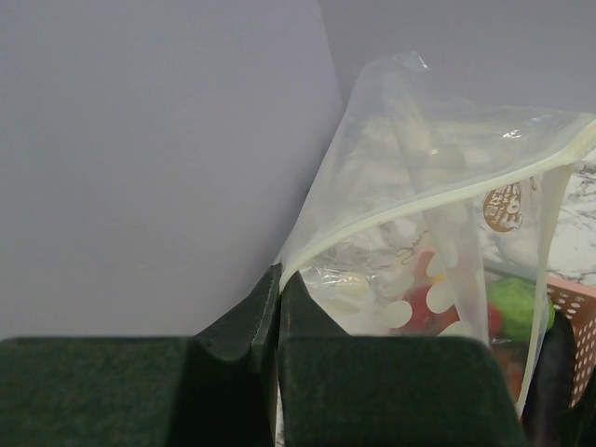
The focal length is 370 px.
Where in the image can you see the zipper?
(439, 196)

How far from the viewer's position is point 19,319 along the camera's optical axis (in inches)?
13.38

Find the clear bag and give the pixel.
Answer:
(419, 140)

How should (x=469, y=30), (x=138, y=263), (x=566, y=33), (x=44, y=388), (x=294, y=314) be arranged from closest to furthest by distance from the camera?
(x=44, y=388) < (x=294, y=314) < (x=138, y=263) < (x=566, y=33) < (x=469, y=30)

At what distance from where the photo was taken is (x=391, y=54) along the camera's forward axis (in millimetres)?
669

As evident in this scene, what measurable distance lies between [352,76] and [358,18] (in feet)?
0.412

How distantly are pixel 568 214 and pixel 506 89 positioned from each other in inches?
9.47

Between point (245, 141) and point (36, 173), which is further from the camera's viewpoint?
point (245, 141)

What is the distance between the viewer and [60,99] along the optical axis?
33.0cm

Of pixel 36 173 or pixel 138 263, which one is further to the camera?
pixel 138 263

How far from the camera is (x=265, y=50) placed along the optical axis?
1.828ft

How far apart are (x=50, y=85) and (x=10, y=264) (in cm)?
16.4

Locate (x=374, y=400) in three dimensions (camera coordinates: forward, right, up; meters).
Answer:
(0.030, 0.006, -0.014)

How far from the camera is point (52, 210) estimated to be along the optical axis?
1.129 feet

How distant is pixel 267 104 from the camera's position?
1.933 ft

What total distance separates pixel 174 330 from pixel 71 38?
371mm

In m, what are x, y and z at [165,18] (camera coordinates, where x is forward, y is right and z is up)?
(0.401, -0.151, 0.233)

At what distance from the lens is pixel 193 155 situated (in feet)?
1.570

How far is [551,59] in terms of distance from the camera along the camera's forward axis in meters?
0.557
